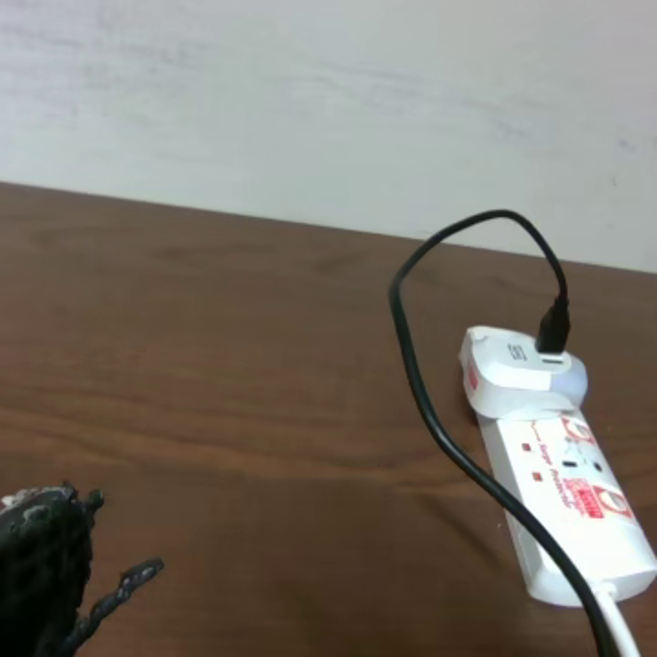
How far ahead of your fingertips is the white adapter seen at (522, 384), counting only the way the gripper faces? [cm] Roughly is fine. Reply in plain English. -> That'd be 23 centimetres.
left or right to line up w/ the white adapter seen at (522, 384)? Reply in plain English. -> Hmm, right.
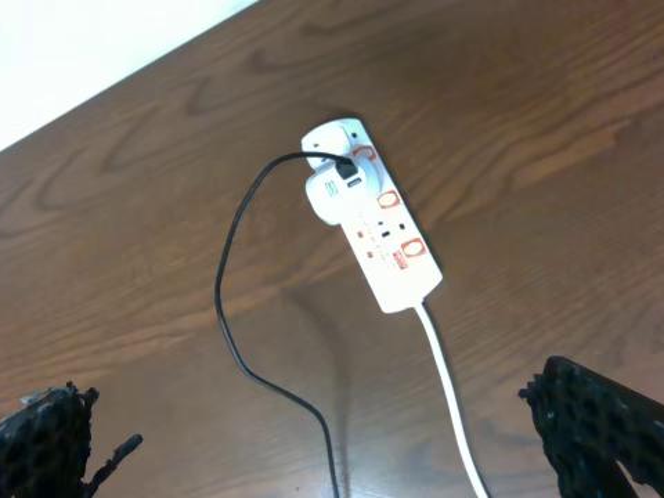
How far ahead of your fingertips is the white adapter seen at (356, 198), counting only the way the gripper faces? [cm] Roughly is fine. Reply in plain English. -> That'd be 33 centimetres.
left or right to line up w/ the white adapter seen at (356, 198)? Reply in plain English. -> Hmm, right.
